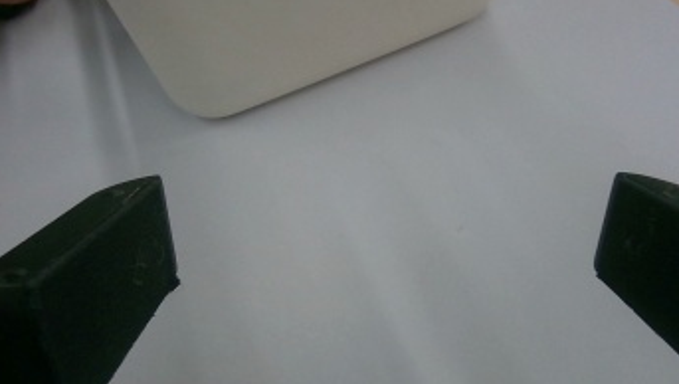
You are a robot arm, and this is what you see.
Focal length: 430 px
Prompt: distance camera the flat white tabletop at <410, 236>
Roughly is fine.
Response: 24 cm.

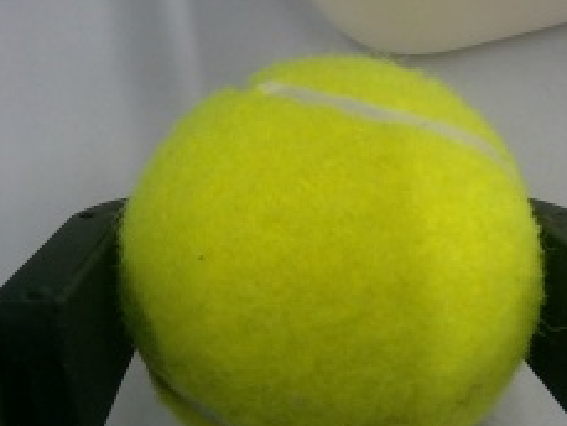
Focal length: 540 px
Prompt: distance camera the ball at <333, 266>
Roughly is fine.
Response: 7 cm.

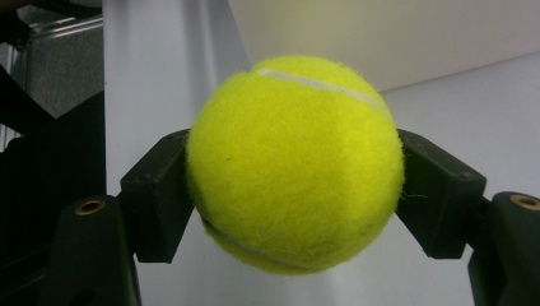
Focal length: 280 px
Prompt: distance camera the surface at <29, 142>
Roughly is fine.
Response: 34 cm.

